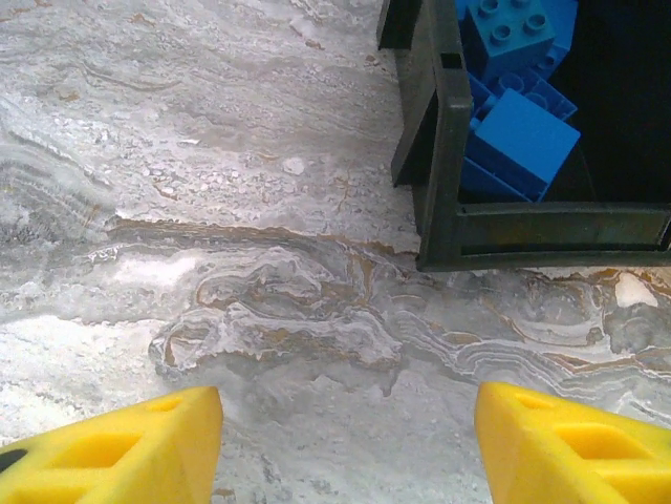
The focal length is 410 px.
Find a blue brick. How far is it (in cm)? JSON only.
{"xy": [520, 142], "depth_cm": 17.7}
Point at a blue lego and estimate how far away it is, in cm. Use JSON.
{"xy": [560, 16], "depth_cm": 21.6}
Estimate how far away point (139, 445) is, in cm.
6.4
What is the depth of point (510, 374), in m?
0.181
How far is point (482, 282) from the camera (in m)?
0.195
